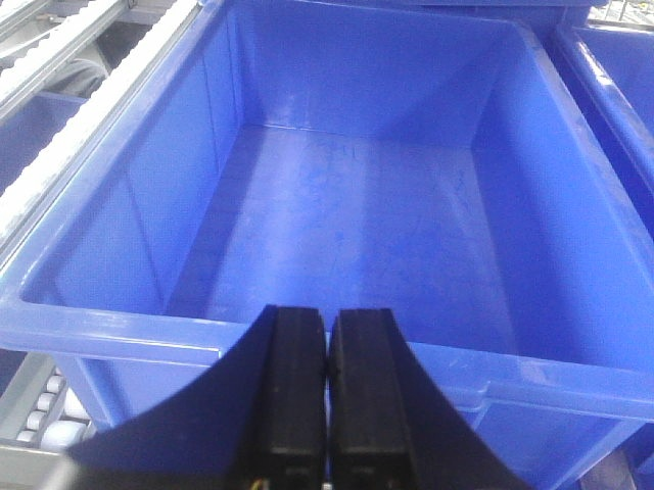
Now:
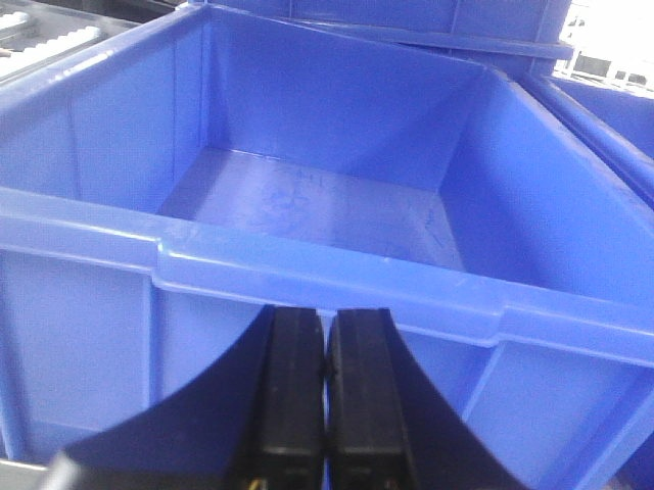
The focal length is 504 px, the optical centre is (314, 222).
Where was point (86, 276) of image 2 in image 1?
[168, 365]
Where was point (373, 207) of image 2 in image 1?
[404, 176]
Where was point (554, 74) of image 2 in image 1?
[590, 17]
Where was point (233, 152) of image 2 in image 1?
[269, 128]
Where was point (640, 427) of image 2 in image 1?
[612, 439]
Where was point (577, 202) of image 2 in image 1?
[585, 211]
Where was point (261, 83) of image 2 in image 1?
[288, 62]
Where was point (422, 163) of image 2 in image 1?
[452, 123]
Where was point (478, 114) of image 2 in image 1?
[506, 78]
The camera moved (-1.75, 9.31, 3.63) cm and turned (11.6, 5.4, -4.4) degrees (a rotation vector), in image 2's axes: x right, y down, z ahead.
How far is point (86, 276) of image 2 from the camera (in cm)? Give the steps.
In image 1: (168, 365)
Lens distortion: small
With the camera's turn undone = (168, 365) rotated by (-11.6, -5.4, 4.4) degrees = (84, 476)
Parallax in y = 476 - 276 = 200 px
Pixels from centre = 476 - 222 = 254 px
Depth = (focal length * move down - pixels from centre * move ahead) / parallax = (504 * 9.31 - 254 * 3.63) / 200 = (4692.24 - 922.02) / 200 = 3770.22 / 200 = 18.9 cm
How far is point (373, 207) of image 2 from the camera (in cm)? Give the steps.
In image 1: (404, 176)
Lens distortion: small
With the camera's turn undone = (404, 176) rotated by (-11.6, -5.4, 4.4) degrees = (355, 283)
Parallax in y = 283 - 207 = 76 px
Pixels from centre = 283 - 222 = 61 px
Depth = (focal length * move down - pixels from centre * move ahead) / parallax = (504 * 9.31 - 61 * 3.63) / 76 = (4692.24 - 221.43) / 76 = 4470.81 / 76 = 58.8 cm
